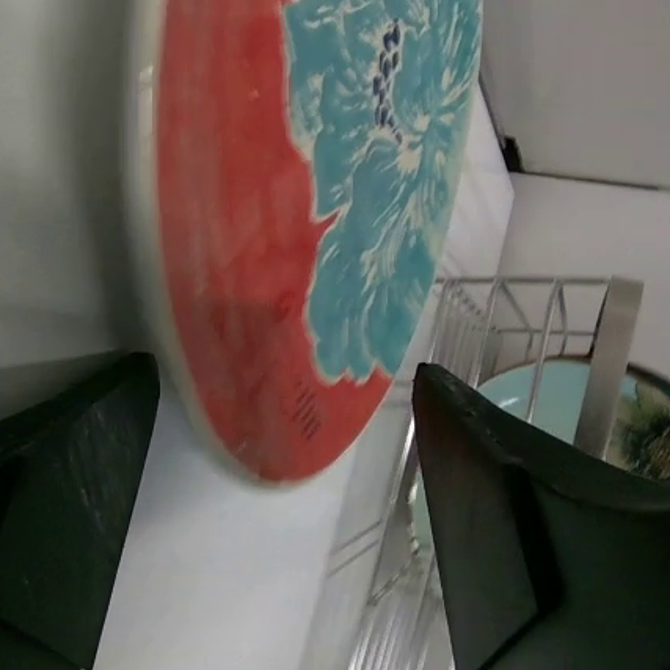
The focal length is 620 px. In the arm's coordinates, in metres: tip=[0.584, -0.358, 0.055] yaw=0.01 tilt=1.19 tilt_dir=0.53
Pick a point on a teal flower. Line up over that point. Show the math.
Teal flower: pixel (383, 32)
Where the gripper would land: (236, 362)
Error right in the picture ≈ 0.101 m
Error up in the picture ≈ 0.077 m
Picture right, in the arm's axes = (cos(yaw), sin(yaw)) = (cos(0.01), sin(0.01)) = (1.000, 0.010)
Picture up, in the arm's axes = (-sin(yaw), cos(yaw)) = (-0.010, 1.000)
Move = error right · picture right + error up · picture up = 0.101 · (1.000, 0.010) + 0.077 · (-0.010, 1.000) = (0.100, 0.078) m
Goal = tip + move = (0.584, -0.358) + (0.100, 0.078) = (0.684, -0.280) m
Distance to move = √(0.100² + 0.078²) = 0.127 m
Already lined up (within 0.02 m)? 0.127 ≥ 0.02, so no
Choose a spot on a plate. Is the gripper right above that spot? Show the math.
Plate: pixel (306, 66)
Where the gripper would land: (236, 362)
Error right in the picture ≈ 0.047 m
Error up in the picture ≈ 0.068 m
Picture right, in the arm's axes = (cos(yaw), sin(yaw)) = (cos(0.01), sin(0.01)) = (1.000, 0.010)
Picture up, in the arm's axes = (-sin(yaw), cos(yaw)) = (-0.010, 1.000)
Move = error right · picture right + error up · picture up = 0.047 · (1.000, 0.010) + 0.068 · (-0.010, 1.000) = (0.046, 0.068) m
Goal = tip + move = (0.584, -0.358) + (0.046, 0.068) = (0.630, -0.290) m
Distance to move = √(0.046² + 0.068²) = 0.082 m
Lined up (within 0.02 m)? 0.082 ≥ 0.02, so no
